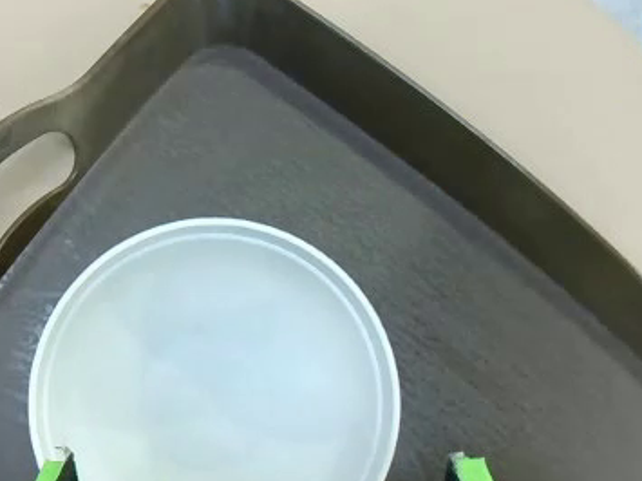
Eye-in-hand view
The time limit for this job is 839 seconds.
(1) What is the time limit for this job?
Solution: 839 seconds
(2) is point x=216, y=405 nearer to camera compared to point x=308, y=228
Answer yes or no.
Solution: Yes
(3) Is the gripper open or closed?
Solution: The gripper is open, with its two fingertips well apart.
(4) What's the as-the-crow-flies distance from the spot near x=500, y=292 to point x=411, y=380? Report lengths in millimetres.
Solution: 56 millimeters
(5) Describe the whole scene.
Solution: A round white plate or lid lies in a dark grey tray with raised sides and a cut-out handle. The tray rests on a pale beige surface. Two gripper fingertips show at the bottom edge of the photo.
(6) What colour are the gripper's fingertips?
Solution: Bright green
